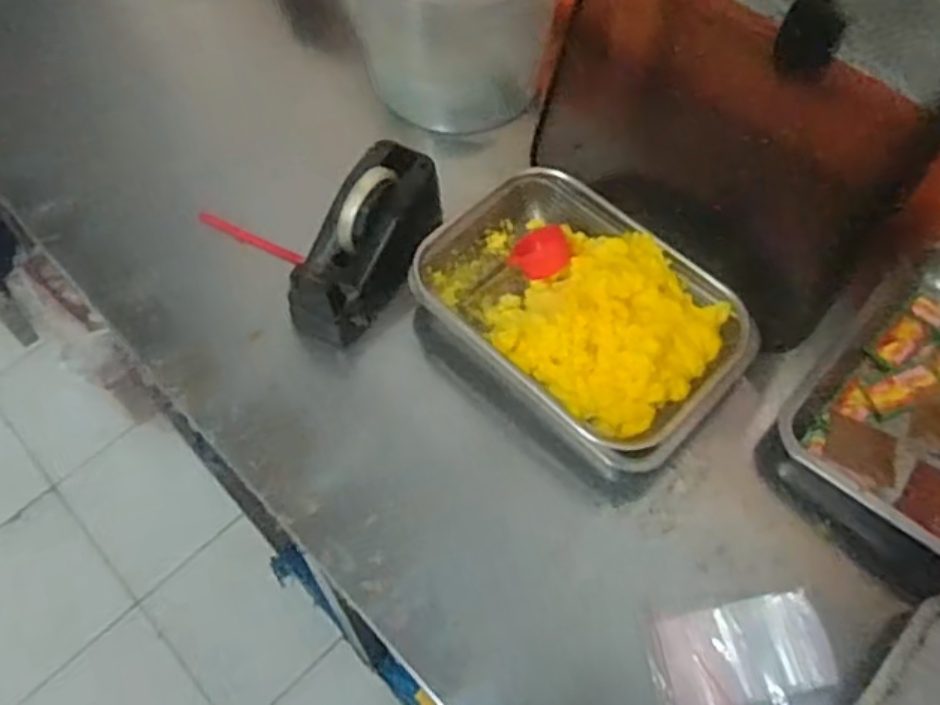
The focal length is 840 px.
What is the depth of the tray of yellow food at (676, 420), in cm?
82.5
